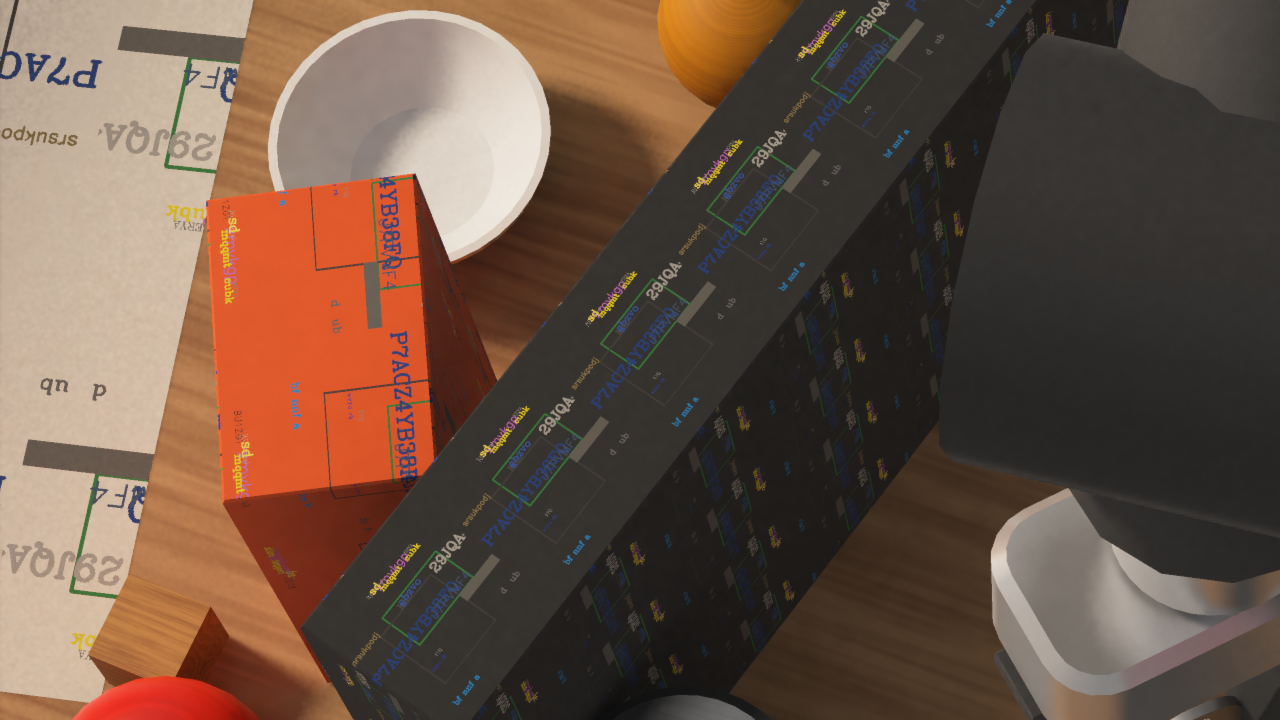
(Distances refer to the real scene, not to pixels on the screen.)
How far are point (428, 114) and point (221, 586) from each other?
17.7 cm

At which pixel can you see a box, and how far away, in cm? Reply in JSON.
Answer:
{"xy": [332, 369], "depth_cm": 131.2}

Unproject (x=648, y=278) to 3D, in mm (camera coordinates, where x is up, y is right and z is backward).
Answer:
(23, 2, -1284)

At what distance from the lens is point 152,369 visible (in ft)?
4.935

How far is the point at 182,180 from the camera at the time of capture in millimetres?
1529

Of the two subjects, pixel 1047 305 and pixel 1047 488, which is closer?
pixel 1047 305

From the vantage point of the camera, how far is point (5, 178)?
1.538 metres

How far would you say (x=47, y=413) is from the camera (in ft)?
4.930

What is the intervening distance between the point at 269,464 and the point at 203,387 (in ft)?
0.662

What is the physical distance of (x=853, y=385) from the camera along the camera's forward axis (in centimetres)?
136.3

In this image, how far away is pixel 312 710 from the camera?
57.19 inches

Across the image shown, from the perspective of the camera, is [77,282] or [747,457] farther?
[77,282]

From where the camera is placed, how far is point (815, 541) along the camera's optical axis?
4.669ft

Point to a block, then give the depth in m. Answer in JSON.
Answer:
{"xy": [157, 635], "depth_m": 1.437}

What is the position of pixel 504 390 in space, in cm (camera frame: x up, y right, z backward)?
(-0.9, -3.8, -127.7)

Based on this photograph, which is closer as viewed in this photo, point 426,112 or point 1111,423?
point 1111,423

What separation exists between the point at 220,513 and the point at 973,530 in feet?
0.810

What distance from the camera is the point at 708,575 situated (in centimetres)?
134.8

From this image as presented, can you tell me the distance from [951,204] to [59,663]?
0.341 meters
